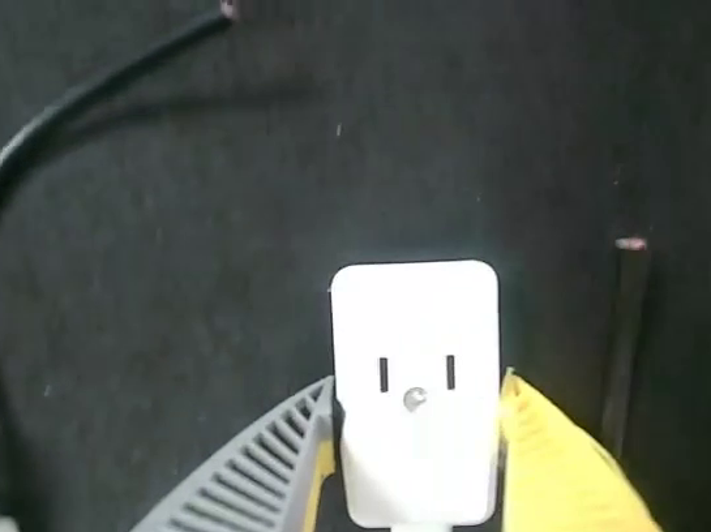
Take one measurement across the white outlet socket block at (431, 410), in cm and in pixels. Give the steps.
Physical size ≈ 2.9 cm
Opposite edges: (345, 414), (496, 408)
Size in the image = sqrt((496 - 345)^2 + (414 - 408)^2) = 151 px
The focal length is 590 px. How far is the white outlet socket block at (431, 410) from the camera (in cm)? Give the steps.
Depth = focal length * physical size / size in the image = 590 * 2.9 / 151 = 11.3 cm
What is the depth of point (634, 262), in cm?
12.1
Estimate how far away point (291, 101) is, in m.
0.12
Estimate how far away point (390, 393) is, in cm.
11.4
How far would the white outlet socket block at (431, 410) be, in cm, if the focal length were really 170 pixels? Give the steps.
Depth = focal length * physical size / size in the image = 170 * 2.9 / 151 = 3.3 cm
